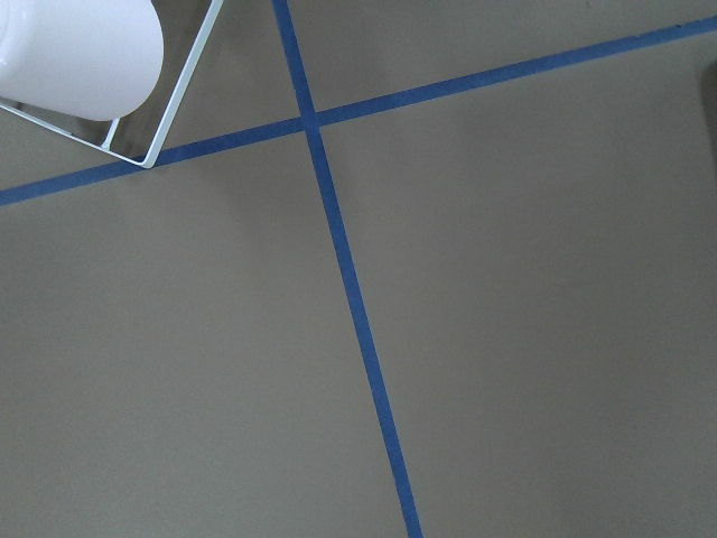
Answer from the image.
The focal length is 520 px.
**Question:** How far away from the viewer does point (695, 450) sit? Use millimeters. Answer in JSON.
**Answer:** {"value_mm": 374}

**Question:** What is the distance between point (695, 450) and point (239, 124), measured point to point? Use millimeters. Answer in JSON.
**Answer:** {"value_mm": 396}

**Question:** Find out if point (642, 270) is farther than 200 millimetres from the camera
Answer in JSON.
**Answer:** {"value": true}

**Question:** Report the depth value at point (627, 512). Use millimeters. Answer in JSON.
**Answer:** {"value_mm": 374}

**Question:** 700 millimetres: is point (471, 350) farther than that from the camera? Answer in JSON.
**Answer:** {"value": false}

**Question:** What distance separates point (17, 493) from the camera? Use millimeters. Answer in JSON.
**Answer:** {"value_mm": 353}

**Question:** What's the camera's distance to point (239, 124)? Use millimeters. Answer in JSON.
**Answer:** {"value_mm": 350}

